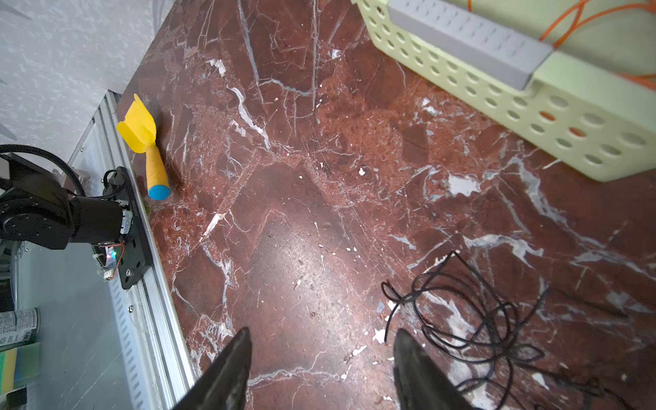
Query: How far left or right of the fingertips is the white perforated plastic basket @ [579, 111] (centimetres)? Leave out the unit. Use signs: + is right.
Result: 12
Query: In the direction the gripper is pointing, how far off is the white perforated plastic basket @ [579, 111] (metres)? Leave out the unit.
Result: 0.05
